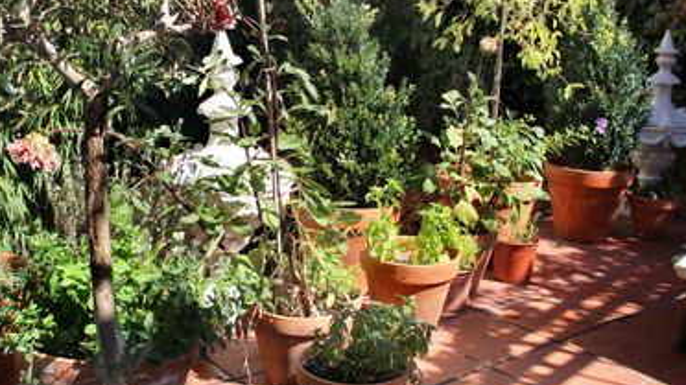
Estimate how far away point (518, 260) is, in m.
4.789
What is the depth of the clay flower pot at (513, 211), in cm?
475.0
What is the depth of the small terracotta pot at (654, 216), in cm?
555.5
